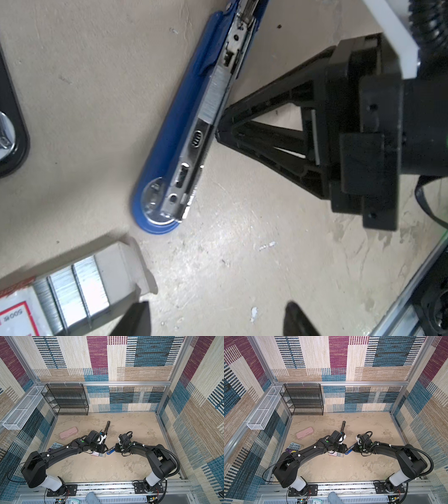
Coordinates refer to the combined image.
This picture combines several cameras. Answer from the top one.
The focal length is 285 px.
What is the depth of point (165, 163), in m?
0.188
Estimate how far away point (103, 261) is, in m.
0.175
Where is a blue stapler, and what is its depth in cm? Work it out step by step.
Location: (171, 131)
Edges: (186, 67), (232, 85)
Span in pixels = √((232 - 186)² + (85 - 67)²) = 49 px
Real span ≈ 3.4 cm
Distance from the camera = focal length · real span / span in pixels = 285 · 3.4 / 49 = 19.8 cm
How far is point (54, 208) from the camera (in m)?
0.167
